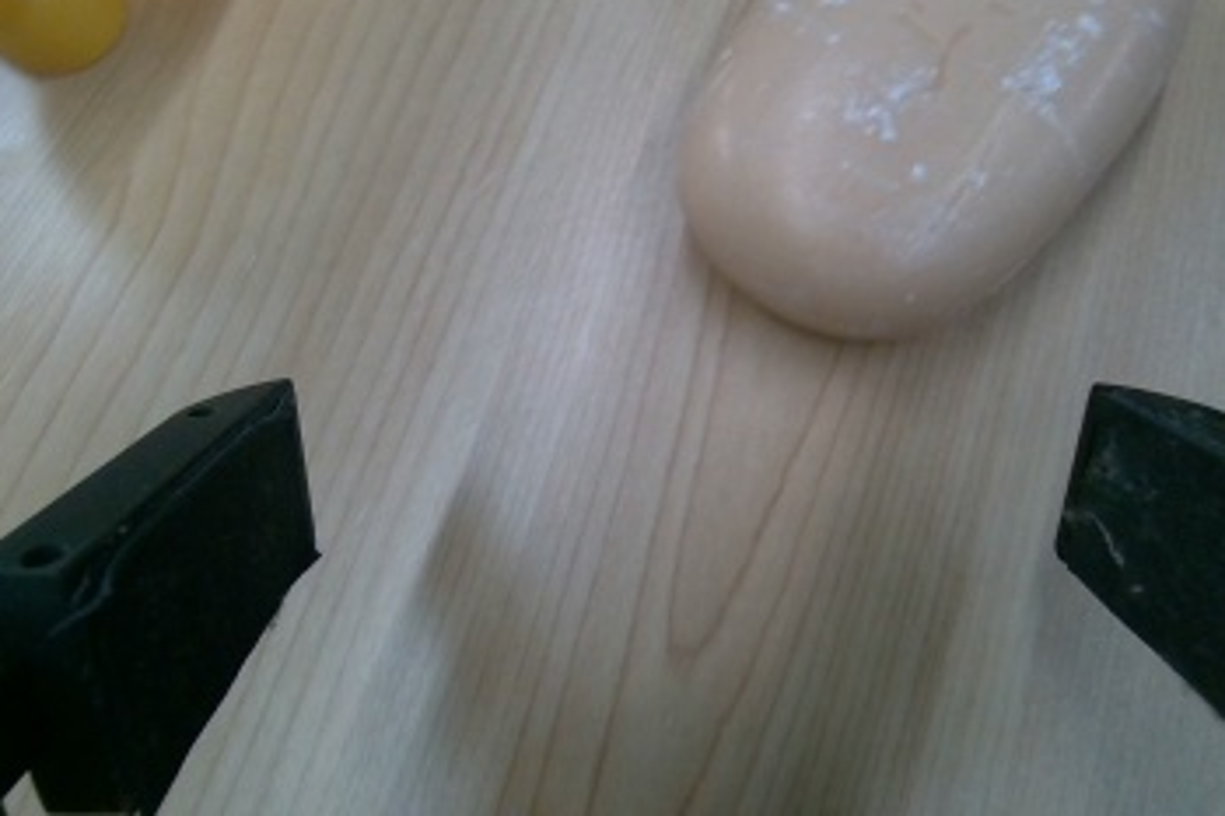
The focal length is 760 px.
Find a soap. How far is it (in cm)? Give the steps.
Location: (922, 141)
Edges: (680, 157), (1114, 157)
Size in pixels = 1114 - 680 = 434 px
Physical size: about 6.4 cm
Depth = focal length * physical size / size in pixels = 760 * 6.4 / 434 = 11.2 cm
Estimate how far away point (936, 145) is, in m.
0.106
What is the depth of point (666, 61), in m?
0.143
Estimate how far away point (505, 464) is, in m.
0.125
